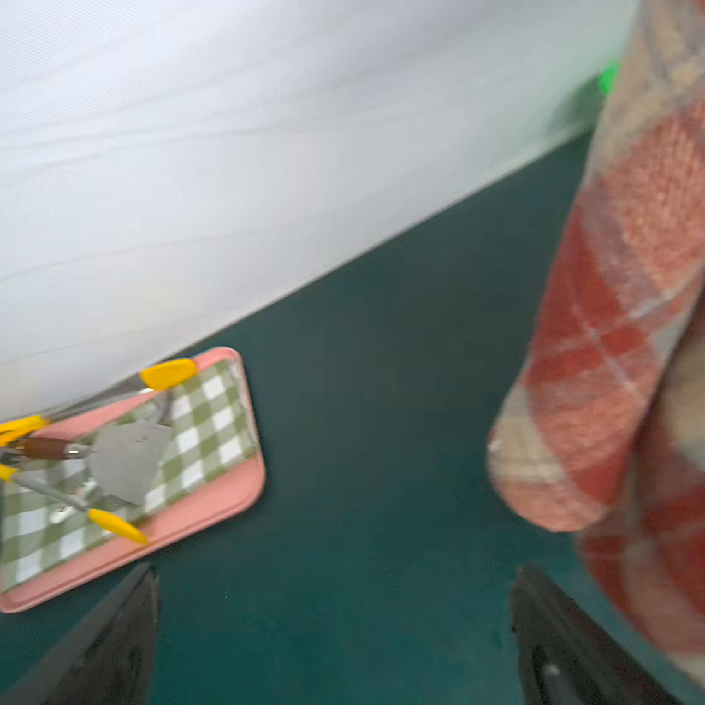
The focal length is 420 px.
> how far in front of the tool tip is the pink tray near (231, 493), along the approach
28 cm
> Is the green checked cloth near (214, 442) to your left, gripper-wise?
yes
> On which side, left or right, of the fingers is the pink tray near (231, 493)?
left
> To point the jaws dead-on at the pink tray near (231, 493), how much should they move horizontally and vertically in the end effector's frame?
left: 11 cm / down: 24 cm
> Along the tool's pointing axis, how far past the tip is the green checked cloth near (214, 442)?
33 cm
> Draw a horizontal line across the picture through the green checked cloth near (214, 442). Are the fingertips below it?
yes
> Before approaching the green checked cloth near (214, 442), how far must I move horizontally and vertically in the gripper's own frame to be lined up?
left: 14 cm / down: 21 cm
